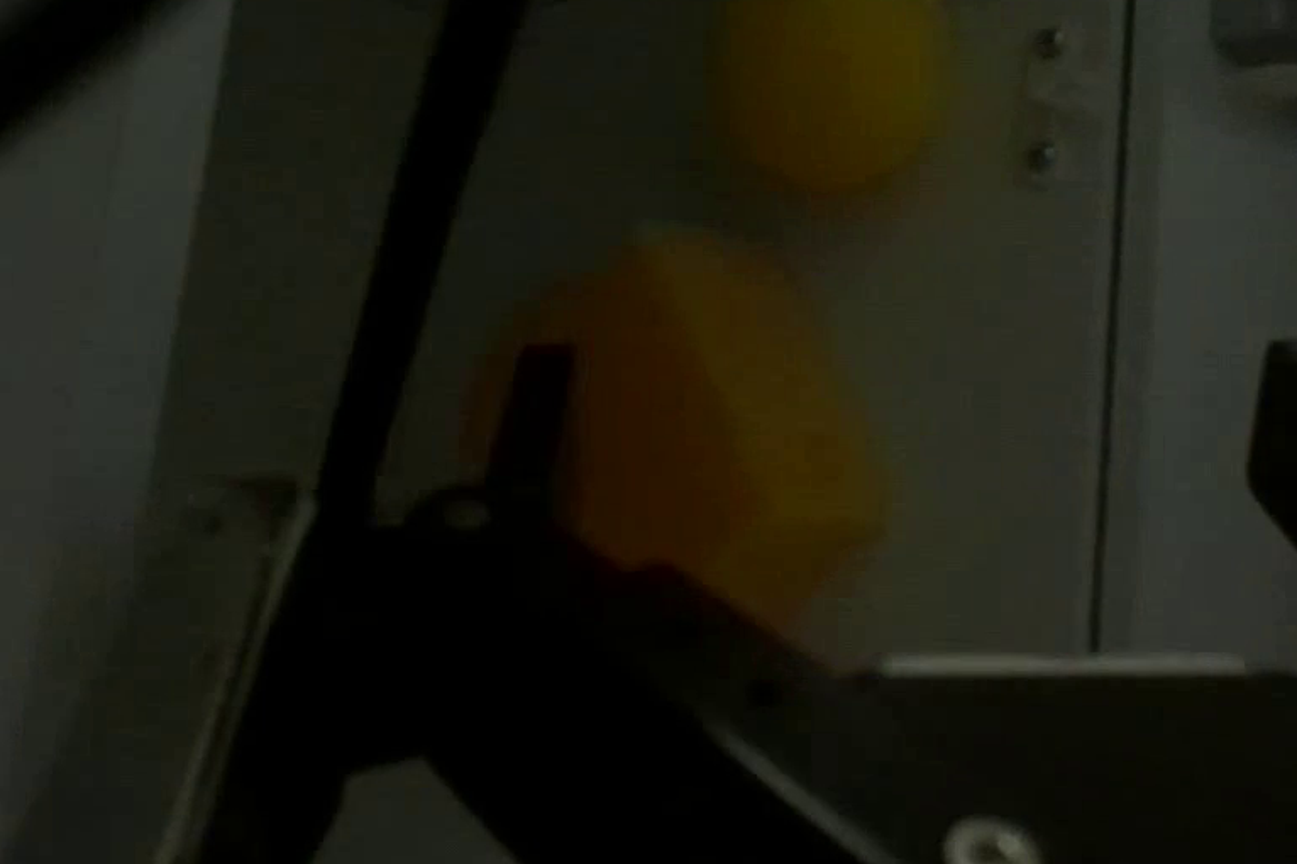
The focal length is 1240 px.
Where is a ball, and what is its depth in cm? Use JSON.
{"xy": [837, 63], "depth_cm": 32.7}
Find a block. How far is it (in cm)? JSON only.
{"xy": [788, 446], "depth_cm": 31.9}
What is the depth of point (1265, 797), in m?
0.083
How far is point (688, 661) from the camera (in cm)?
8.7
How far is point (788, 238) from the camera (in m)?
0.372
